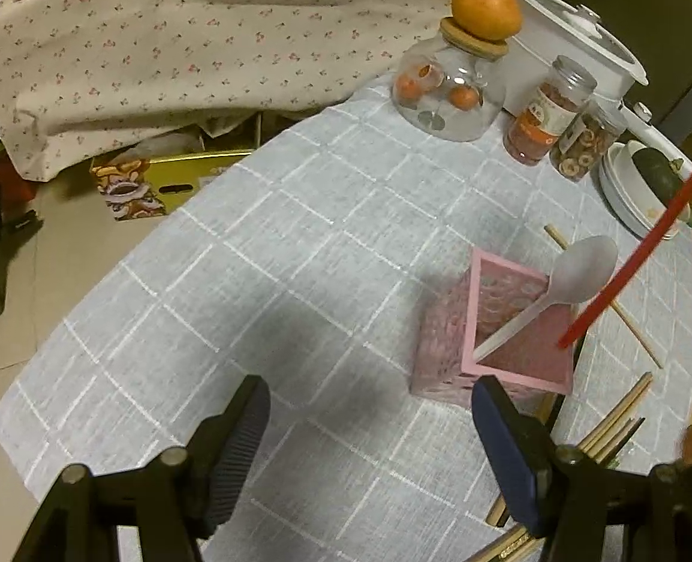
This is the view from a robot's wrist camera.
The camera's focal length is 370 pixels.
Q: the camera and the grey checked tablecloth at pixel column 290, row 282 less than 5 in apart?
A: no
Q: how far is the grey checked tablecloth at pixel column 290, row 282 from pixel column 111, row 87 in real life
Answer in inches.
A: around 16.7 in
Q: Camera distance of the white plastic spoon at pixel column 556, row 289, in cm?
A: around 20.6 cm
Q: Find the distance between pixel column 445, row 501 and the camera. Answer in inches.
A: around 9.1 in
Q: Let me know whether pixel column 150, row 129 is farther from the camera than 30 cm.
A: yes
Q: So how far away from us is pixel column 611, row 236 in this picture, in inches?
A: around 15.7 in
